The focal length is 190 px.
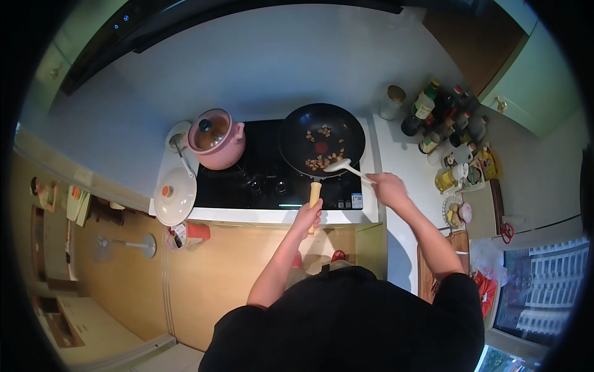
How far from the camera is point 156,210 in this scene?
792mm

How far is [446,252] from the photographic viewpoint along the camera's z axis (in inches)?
12.96

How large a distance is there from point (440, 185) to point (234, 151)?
34.66 inches

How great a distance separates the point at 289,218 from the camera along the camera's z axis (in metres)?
0.788

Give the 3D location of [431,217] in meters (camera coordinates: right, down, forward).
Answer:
(0.547, 0.098, 0.663)

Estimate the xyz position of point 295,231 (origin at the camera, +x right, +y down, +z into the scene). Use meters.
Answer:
(-0.014, 0.101, 0.520)

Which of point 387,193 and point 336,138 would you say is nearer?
point 387,193

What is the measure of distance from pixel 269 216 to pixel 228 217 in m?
0.188

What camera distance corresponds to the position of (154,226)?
147.4 centimetres

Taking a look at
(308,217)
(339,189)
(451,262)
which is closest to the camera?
(451,262)

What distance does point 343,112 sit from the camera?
0.712 m

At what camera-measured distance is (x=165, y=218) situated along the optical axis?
79.0 cm

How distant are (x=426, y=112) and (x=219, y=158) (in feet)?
2.679

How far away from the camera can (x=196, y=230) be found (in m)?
1.370

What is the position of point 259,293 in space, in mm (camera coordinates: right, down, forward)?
(-102, 248, 423)

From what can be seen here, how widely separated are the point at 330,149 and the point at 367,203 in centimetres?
26.7

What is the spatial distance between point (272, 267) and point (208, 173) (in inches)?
22.79

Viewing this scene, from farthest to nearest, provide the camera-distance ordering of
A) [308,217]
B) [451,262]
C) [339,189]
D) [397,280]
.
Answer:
[339,189], [397,280], [308,217], [451,262]

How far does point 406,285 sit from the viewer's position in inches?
23.26

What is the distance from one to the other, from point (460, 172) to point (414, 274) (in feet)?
1.396

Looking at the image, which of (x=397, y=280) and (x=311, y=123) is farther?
(x=311, y=123)

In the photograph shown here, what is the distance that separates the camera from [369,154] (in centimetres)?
82.8
